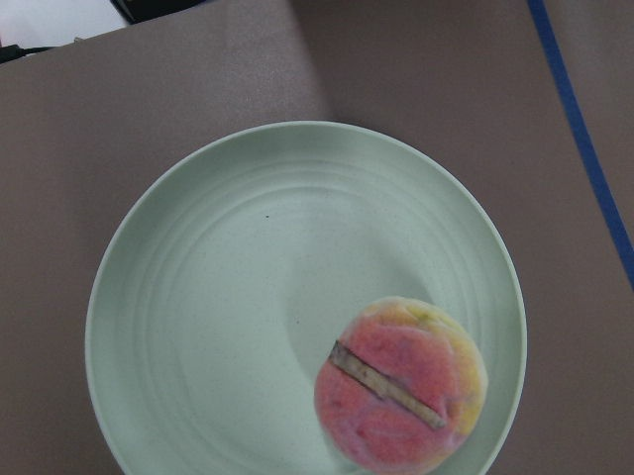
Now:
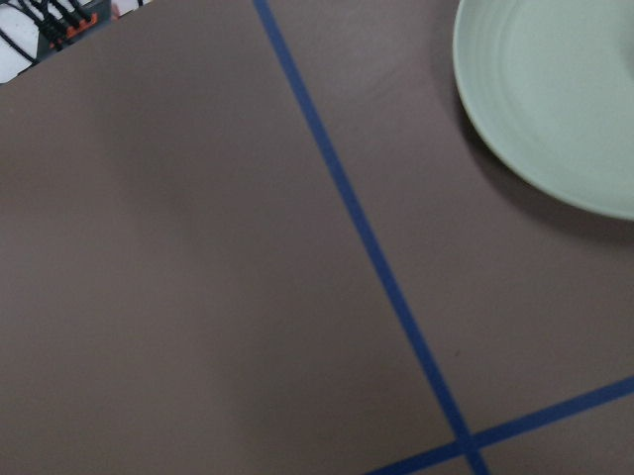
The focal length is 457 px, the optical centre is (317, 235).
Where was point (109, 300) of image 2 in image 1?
out of view
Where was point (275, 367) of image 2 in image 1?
out of view
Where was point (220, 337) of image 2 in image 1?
out of view
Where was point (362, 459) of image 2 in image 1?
out of view
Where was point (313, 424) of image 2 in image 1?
out of view
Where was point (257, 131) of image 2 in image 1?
out of view
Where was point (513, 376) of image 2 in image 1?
out of view
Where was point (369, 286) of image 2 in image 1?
out of view
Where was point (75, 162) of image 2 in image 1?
out of view
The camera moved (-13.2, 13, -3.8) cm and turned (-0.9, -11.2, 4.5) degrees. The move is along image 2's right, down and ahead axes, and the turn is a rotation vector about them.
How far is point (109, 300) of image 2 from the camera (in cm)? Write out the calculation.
In image 1: out of view, so can't triangulate
Depth ≈ 35.0 cm
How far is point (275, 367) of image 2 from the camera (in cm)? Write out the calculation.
In image 1: out of view, so can't triangulate
Depth ≈ 32.3 cm
